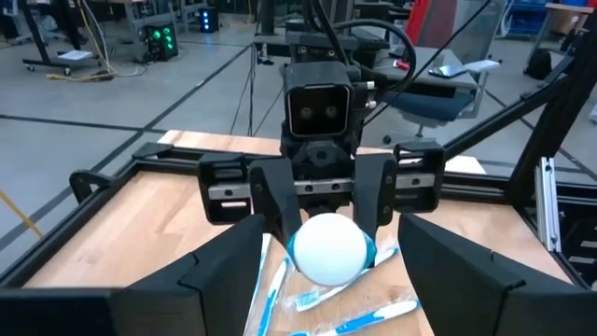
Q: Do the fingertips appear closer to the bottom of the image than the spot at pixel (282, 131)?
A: yes
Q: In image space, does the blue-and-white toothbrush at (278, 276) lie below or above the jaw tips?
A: below
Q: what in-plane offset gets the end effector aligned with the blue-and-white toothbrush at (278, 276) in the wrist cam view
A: left by 41 millimetres, down by 212 millimetres
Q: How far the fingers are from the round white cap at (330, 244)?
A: 10 millimetres
